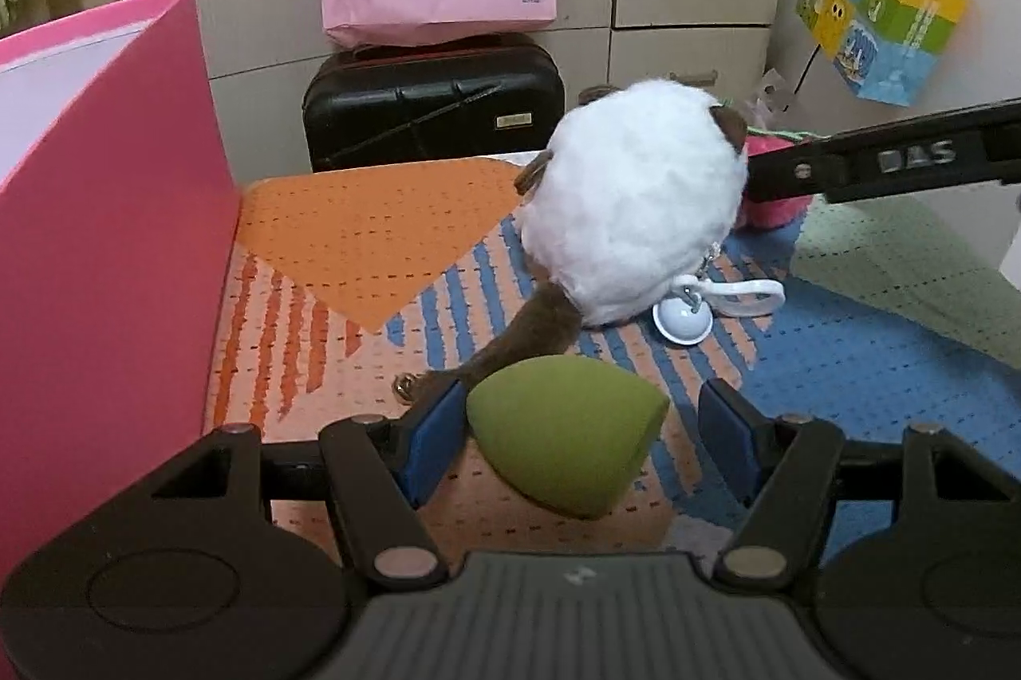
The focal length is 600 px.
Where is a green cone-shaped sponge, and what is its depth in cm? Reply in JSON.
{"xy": [563, 442], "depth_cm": 13.6}
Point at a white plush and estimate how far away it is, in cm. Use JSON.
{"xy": [636, 210], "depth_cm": 18.1}
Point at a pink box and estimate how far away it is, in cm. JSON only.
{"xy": [83, 253], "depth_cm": 9.9}
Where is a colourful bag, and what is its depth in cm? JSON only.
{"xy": [882, 10], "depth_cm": 64.9}
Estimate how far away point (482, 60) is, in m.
0.765
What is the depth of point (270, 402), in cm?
17.1
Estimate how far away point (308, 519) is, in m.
0.137
